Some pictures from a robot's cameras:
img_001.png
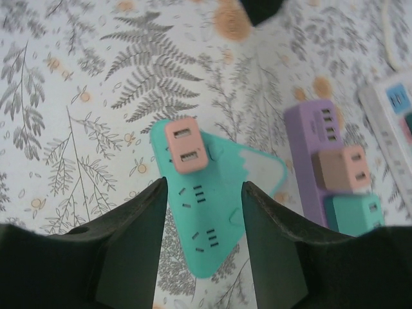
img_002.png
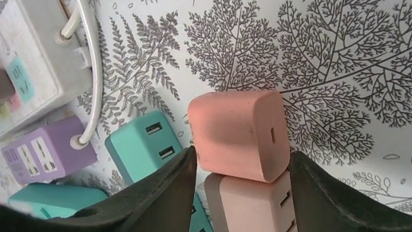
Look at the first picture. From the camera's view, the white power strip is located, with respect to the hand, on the right.
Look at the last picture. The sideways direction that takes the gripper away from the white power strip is right.
